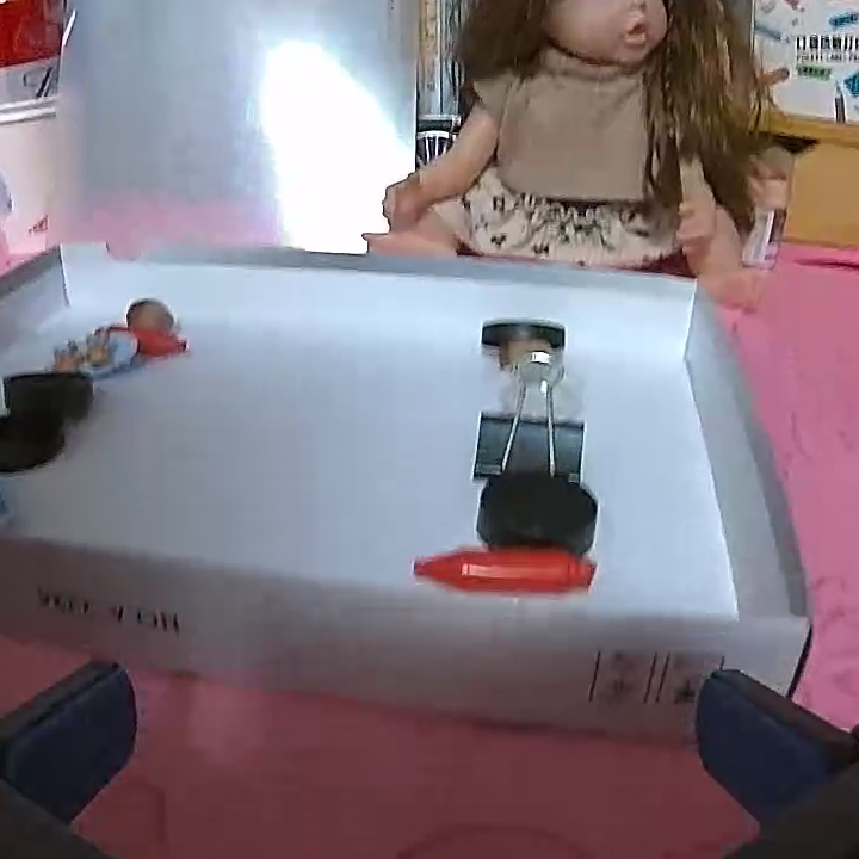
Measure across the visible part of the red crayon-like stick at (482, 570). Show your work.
Physical size ≈ 4.7 cm
Endpoints: (414, 570), (594, 570)
Size in the image = 594 - 414 = 180 px
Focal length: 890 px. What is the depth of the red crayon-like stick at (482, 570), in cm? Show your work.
Depth = focal length * physical size / size in the image = 890 * 4.7 / 180 = 23.2 cm
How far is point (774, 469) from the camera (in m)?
0.223
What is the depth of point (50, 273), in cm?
39.8
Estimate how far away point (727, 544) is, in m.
0.251
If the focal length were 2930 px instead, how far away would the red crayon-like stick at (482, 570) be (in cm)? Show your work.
Depth = focal length * physical size / size in the image = 2930 * 4.7 / 180 = 76.5 cm
